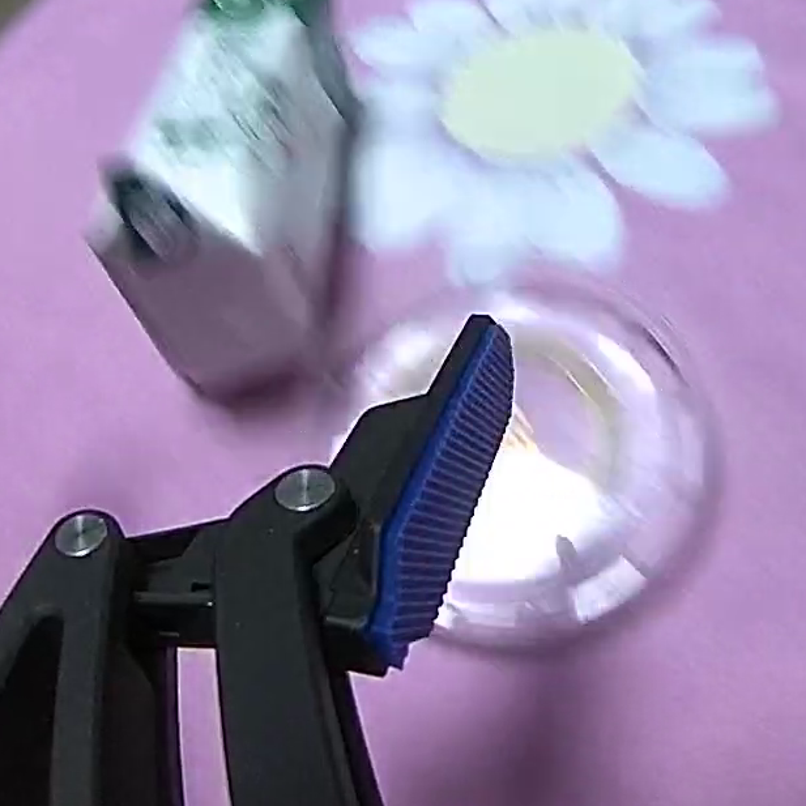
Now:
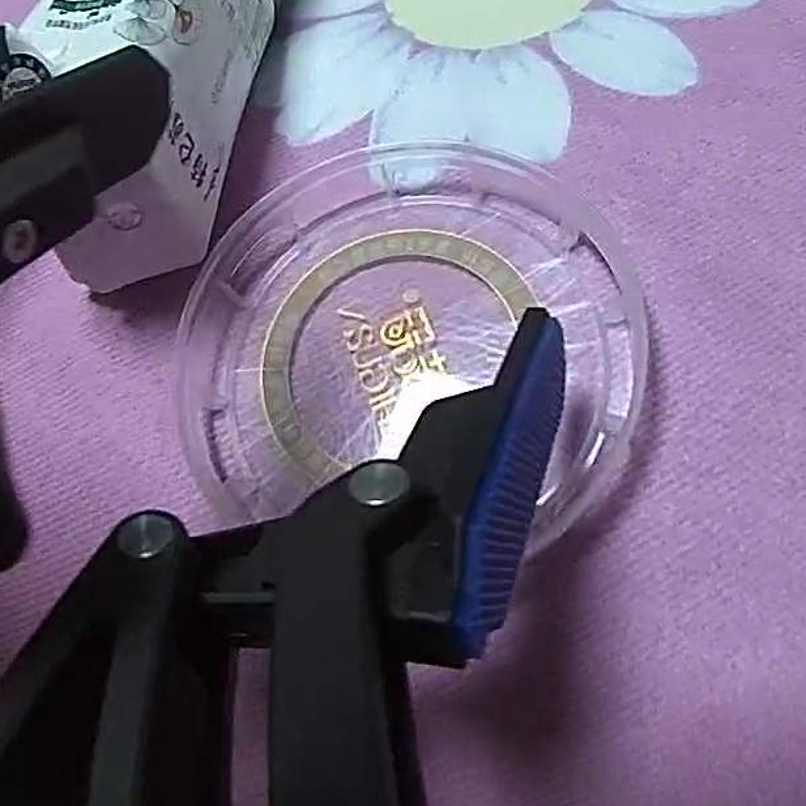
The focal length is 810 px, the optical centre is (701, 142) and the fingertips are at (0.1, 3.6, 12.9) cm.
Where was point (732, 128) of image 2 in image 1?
[759, 231]
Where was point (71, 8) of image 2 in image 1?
[182, 142]
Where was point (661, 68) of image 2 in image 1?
[695, 178]
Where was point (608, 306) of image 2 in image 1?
[669, 388]
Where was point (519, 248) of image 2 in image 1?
[587, 340]
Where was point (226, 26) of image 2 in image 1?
[314, 150]
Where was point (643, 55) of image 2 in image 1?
[678, 167]
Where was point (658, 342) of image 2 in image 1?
[714, 416]
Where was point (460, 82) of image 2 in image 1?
[520, 194]
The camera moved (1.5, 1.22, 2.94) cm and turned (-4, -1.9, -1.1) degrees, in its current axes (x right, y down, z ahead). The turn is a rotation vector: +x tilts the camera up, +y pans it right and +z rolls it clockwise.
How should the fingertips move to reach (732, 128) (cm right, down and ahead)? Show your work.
Same point in image 1: (759, 231)
Lens distortion: small
With the camera's turn undone = (759, 231) rotated by (4, 1.9, 1.1) degrees = (785, 176)
Parallax in x = 785 − 732 = 53 px
Pixels from centre = 785 − 701 = 84 px
Depth = (focal length × move right − pixels from centre × move ahead) ÷ parallax = (810 × 1.5 − 84 × 2.94) ÷ 53 = (1215 − 246.96) ÷ 53 = 968.04 ÷ 53 = 18.3 cm
Right of the camera = (x − centre x) × depth ÷ focal length = (732 − 701) × 18.3 ÷ 810 = 0.7 cm
Down from the camera = (y − centre y) × depth ÷ focal length = (128 − 142) × 18.3 ÷ 810 = -0.3 cm
Offset = (right, down, depth) − fingertips = (0.7, -0.3, 18.3) − (0.1, 3.6, 12.9) = (0.6, -3.9, 5.4) cm
Between the fingers? no
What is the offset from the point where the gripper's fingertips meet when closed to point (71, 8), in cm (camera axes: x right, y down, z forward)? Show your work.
Same point in image 1: (182, 142)
Lens distortion: too large to triangulate
Estimated depth ≈ 11.9 cm
Right of the camera ≈ -12.1 cm
Down from the camera ≈ -2.6 cm
Offset = (right, down, depth) − fingertips = (-12.1, -2.6, 11.9) − (0.1, 3.6, 12.9) = (-12.2, -6.2, -1.0) cm
Between the fingers? no
